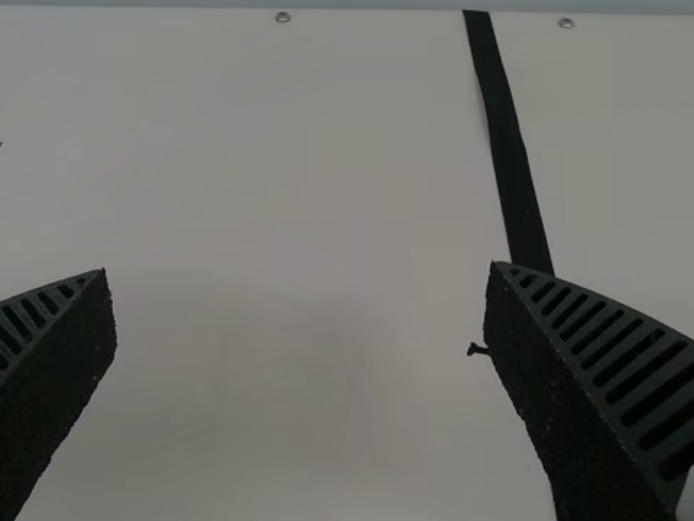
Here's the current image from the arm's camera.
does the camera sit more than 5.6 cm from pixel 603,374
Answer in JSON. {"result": true}
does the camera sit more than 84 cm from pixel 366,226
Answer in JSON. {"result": false}
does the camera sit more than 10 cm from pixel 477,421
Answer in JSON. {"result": true}
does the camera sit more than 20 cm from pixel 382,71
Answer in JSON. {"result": true}
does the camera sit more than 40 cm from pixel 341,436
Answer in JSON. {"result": false}
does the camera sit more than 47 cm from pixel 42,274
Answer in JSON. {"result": false}
